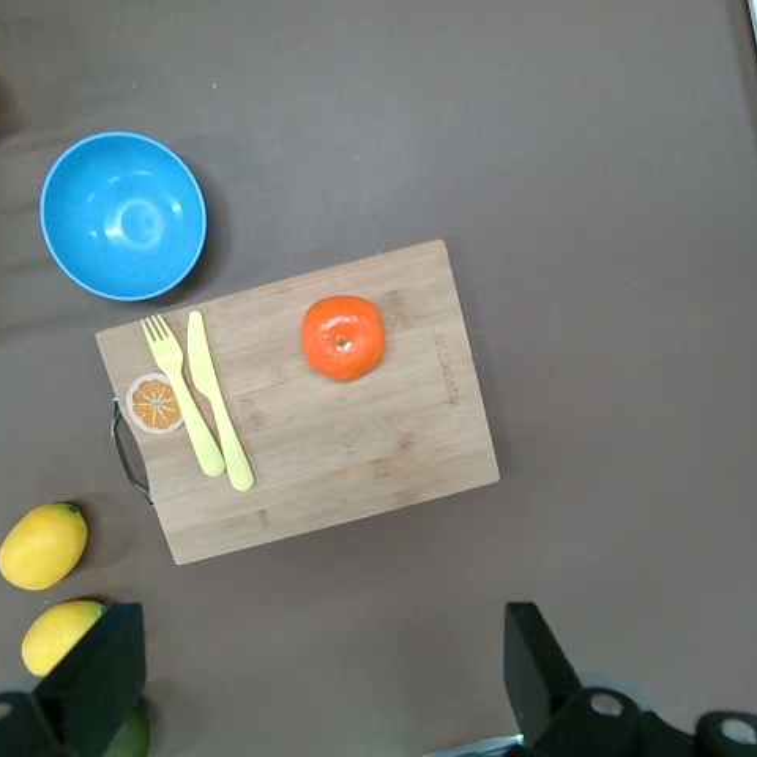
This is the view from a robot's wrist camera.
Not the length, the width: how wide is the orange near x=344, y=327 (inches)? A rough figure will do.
3 inches
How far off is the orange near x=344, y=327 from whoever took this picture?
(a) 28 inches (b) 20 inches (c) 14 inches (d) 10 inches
b
